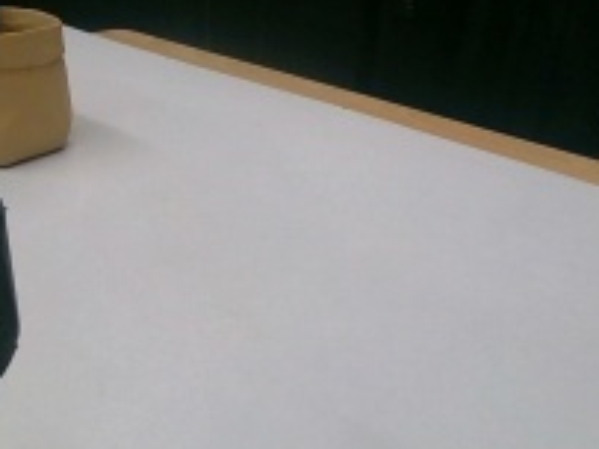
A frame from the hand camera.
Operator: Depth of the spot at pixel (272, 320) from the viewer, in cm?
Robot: 26.2 centimetres
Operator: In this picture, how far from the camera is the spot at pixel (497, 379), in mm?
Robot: 244 millimetres
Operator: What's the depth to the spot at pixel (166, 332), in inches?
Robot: 9.8 inches
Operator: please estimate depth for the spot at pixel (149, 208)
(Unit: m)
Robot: 0.335 metres
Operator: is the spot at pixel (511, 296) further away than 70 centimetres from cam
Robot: No
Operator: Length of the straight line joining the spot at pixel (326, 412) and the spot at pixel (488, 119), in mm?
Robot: 2092 millimetres
